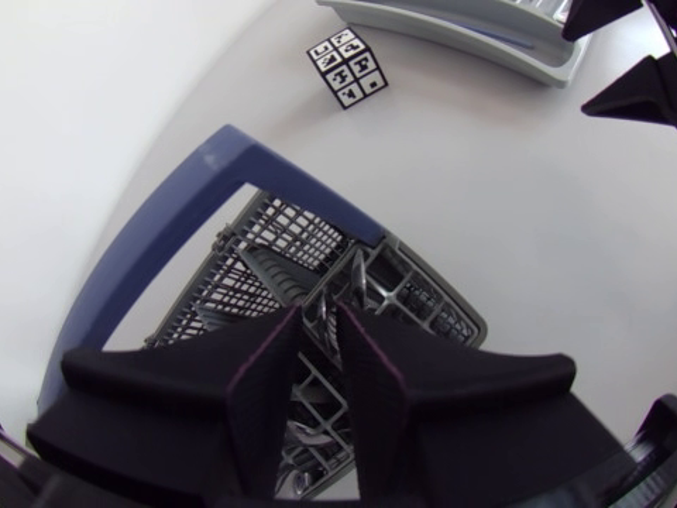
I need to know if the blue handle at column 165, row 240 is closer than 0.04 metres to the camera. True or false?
false

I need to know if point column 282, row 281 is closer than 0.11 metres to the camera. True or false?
false

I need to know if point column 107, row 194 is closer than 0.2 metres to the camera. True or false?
false

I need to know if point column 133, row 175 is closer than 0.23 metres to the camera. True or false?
false

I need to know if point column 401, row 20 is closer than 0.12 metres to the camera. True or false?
false

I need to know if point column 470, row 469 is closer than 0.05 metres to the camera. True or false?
true

